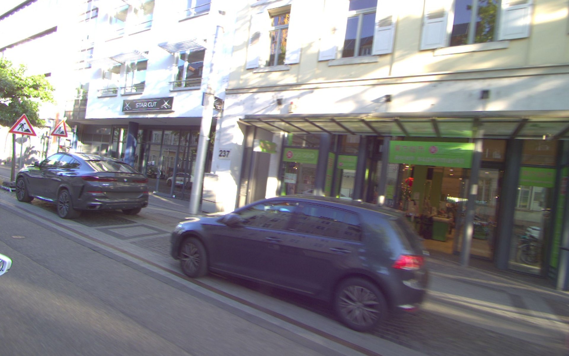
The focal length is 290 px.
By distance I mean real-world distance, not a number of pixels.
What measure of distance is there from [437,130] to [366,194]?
356 centimetres

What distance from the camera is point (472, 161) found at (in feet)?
23.7

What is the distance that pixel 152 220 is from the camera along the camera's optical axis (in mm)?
8675

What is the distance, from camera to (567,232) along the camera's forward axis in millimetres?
6097

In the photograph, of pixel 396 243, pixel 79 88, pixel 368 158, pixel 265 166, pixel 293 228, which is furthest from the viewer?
pixel 79 88

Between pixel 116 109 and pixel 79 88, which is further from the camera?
pixel 79 88

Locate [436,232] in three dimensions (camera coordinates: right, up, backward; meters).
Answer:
(6.04, -1.80, -11.70)

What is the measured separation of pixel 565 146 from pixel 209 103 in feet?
28.5

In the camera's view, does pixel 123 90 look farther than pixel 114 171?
Yes

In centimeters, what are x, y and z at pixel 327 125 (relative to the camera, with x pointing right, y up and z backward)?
(128, 179, -902)

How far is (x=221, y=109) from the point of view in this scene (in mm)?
11279

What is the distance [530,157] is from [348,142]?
6049mm

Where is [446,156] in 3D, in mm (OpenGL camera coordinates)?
(4143, 737, -7544)

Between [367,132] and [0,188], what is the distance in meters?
13.8

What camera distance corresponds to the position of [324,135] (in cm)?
907

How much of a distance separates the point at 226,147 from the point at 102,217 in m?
4.62

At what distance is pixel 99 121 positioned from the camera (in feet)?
56.4

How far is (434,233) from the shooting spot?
11.8 m

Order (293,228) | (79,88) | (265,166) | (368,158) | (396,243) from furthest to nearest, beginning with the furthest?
(79,88)
(265,166)
(368,158)
(293,228)
(396,243)

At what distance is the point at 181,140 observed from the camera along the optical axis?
1477cm

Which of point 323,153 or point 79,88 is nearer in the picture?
point 323,153

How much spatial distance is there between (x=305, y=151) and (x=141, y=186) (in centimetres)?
499

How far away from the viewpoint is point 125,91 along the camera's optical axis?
603 inches
